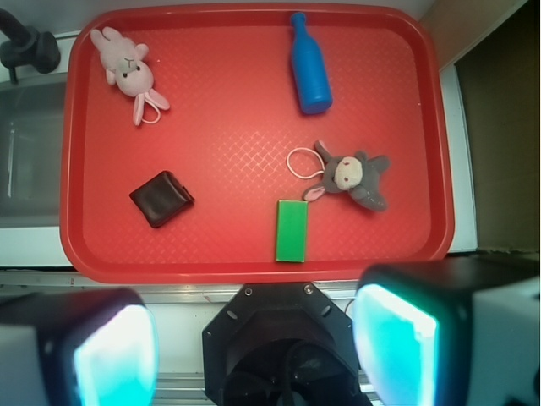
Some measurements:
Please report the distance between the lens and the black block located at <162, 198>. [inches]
About 10.7 in from the camera.
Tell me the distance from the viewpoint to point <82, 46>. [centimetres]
28.8 cm from the camera.
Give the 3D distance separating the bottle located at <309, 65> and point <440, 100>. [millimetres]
Best guess: 150 mm.
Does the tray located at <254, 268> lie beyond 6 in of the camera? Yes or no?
yes
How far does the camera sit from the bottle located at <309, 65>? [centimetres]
Roughly 27.7 cm from the viewpoint.
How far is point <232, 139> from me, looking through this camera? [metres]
Approximately 0.295 m.
